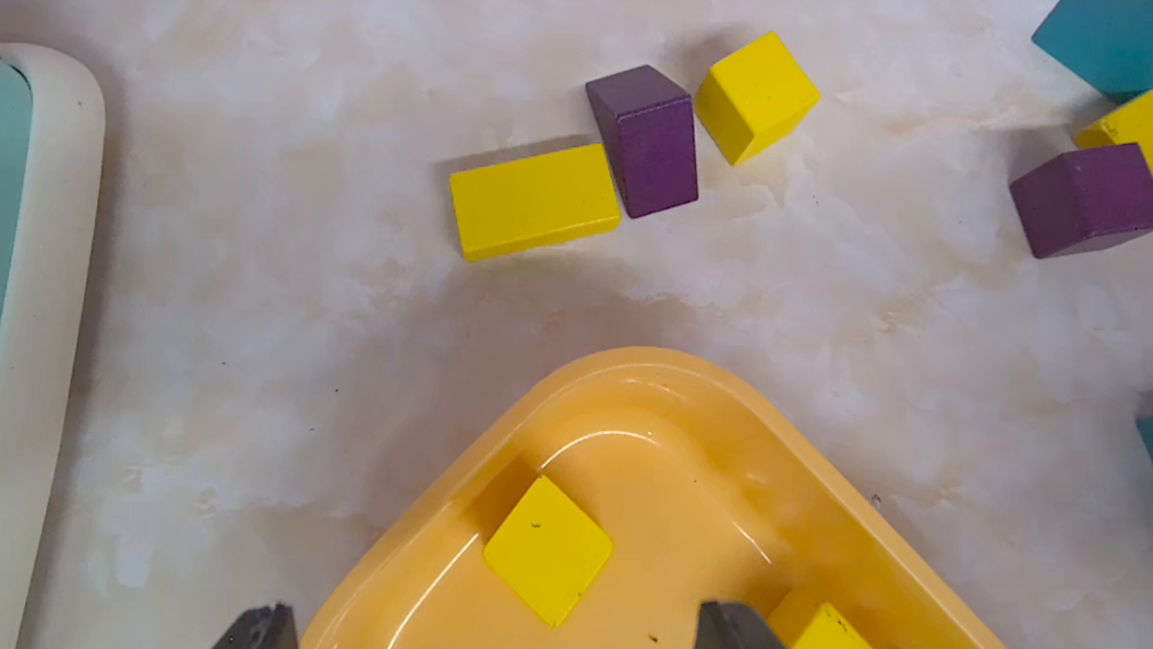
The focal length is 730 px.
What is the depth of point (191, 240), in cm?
28.6
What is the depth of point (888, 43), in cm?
30.4
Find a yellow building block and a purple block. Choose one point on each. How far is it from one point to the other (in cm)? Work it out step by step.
Yellow building block: at (758, 95), depth ≈ 26.7 cm
Purple block: at (643, 105), depth ≈ 26.8 cm
Offset across the image ≈ 4.2 cm
Depth offset = 26.8 − 26.7 = 0.1 cm
Total distance = √(offset across the image² + depth offset²) = √(4.2² + 0.1²) = 4.2 cm
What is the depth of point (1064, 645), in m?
0.241
